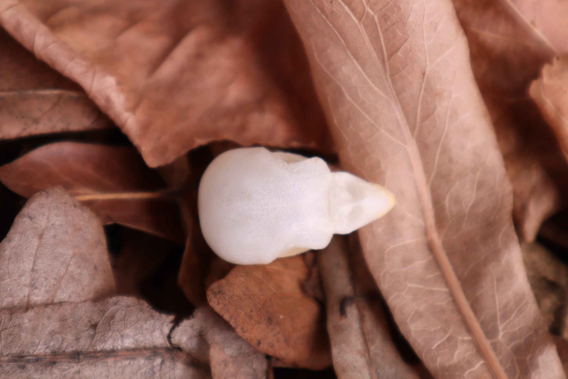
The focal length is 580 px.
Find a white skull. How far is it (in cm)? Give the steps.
Location: (281, 205)
Endpoints: (199, 206), (393, 200)
Span in pixels = √((393 − 199)² + (206 − 200)²) = 194 px
Physical span ≈ 2.6 cm
Depth = focal length × physical span ÷ span in pixels = 580 × 2.6 ÷ 194 = 7.8 cm
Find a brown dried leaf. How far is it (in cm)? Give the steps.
Location: (275, 311)
Endpoints: (229, 273), (329, 358)
Span in pixels = √((329 − 229)² + (358 − 273)²) = 131 px
Physical span ≈ 1.8 cm
Depth = focal length × physical span ÷ span in pixels = 580 × 1.8 ÷ 131 = 8.0 cm
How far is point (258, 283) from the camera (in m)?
0.081
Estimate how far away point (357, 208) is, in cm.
7.8
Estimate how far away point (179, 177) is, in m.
0.091
